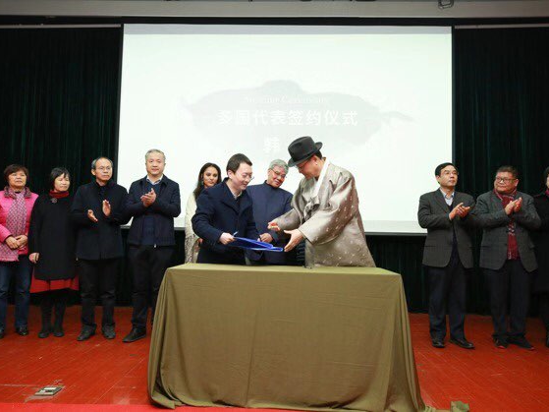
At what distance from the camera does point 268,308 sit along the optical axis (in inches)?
92.3

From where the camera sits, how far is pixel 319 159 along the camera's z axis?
2.75 meters

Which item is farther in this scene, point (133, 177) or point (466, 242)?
point (133, 177)

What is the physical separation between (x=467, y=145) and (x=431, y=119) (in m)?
0.87

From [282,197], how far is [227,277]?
1541 millimetres

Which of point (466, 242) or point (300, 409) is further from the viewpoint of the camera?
point (466, 242)

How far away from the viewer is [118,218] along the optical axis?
389cm

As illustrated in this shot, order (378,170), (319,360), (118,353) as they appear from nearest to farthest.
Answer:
(319,360), (118,353), (378,170)

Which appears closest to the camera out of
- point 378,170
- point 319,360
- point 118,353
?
point 319,360

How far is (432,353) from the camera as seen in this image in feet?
12.1

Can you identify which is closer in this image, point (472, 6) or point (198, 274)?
point (198, 274)

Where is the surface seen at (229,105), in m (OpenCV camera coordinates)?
(-0.52, -1.14, 5.15)

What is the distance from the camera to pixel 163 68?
5217 millimetres

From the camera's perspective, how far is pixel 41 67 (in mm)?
5899

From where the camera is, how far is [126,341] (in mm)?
3780

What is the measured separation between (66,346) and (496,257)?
143 inches

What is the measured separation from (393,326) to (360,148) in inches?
122

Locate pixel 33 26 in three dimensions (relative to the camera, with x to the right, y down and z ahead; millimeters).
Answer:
(-3162, -2362, 5893)

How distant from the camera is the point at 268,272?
2.35 meters

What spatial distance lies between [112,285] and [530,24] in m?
5.72

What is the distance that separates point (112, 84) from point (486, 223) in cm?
468

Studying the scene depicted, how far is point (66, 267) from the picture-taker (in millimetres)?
3868

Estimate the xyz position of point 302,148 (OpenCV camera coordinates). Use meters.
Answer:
(0.17, -0.34, 2.67)
